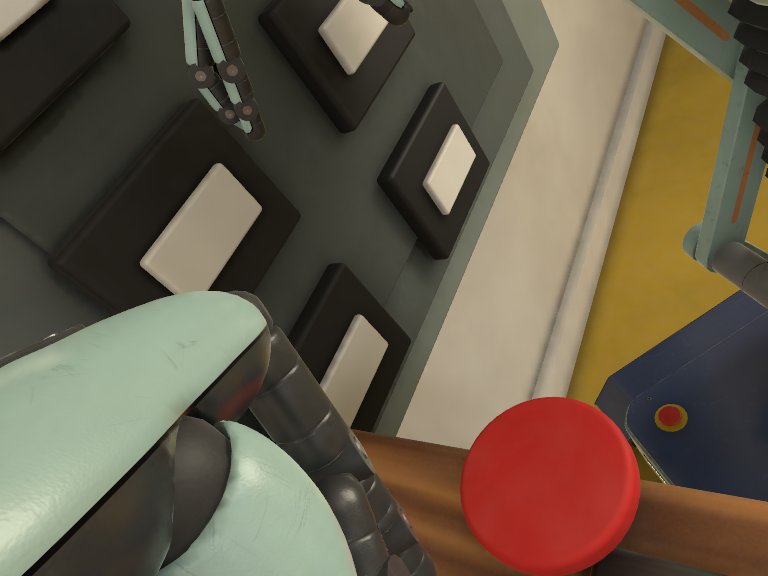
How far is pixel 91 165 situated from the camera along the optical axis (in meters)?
0.442

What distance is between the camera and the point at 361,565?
13.0 cm

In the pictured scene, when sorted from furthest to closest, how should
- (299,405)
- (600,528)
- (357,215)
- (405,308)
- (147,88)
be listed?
(405,308) → (357,215) → (147,88) → (600,528) → (299,405)

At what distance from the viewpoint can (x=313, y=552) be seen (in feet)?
0.290

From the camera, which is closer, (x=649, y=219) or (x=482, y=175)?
(x=482, y=175)

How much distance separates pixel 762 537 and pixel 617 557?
0.064 metres

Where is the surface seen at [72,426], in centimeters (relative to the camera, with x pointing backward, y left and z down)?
(-6.9, 3.6, 1.6)

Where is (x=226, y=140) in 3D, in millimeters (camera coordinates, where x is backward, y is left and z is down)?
(-505, 133, -125)

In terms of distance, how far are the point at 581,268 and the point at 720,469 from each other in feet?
1.984

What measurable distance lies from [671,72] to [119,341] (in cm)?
203.5

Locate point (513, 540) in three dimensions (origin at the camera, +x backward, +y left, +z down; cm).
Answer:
(-28.2, -6.1, 11.9)

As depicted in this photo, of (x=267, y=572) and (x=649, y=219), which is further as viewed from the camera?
(x=649, y=219)

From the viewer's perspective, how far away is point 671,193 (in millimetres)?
1487

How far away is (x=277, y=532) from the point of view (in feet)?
0.279

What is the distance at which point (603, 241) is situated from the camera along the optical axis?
1.470 metres

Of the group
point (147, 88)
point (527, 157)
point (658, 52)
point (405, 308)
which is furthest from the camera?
point (658, 52)

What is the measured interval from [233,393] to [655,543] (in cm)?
26.8

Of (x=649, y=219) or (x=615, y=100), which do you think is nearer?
(x=649, y=219)

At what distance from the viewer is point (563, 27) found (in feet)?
4.588

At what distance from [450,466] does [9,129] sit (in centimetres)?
35.6

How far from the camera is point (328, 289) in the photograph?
0.593 metres

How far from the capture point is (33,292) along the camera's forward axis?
16.44 inches

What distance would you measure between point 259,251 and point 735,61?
53.4 centimetres
